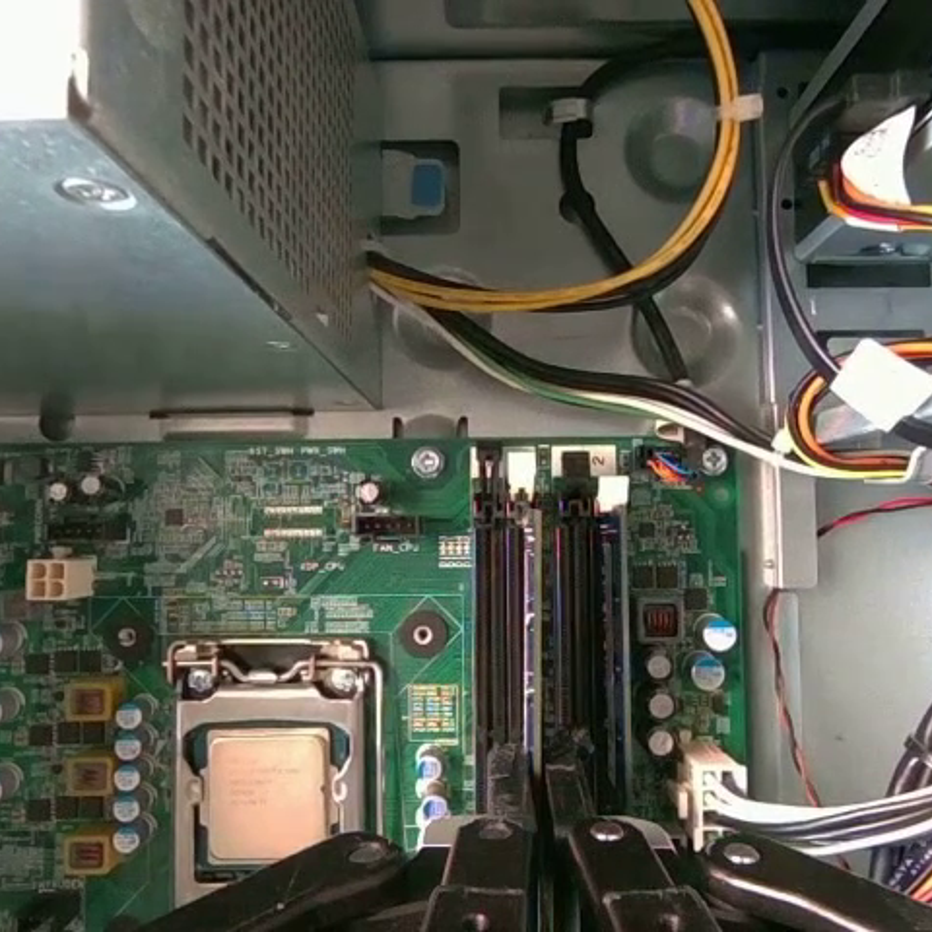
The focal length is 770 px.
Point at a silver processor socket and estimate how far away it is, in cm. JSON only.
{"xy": [268, 779], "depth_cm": 18.6}
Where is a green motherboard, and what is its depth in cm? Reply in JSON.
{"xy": [261, 527], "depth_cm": 19.5}
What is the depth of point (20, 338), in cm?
12.4
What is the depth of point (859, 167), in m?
0.145
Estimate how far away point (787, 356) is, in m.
0.202
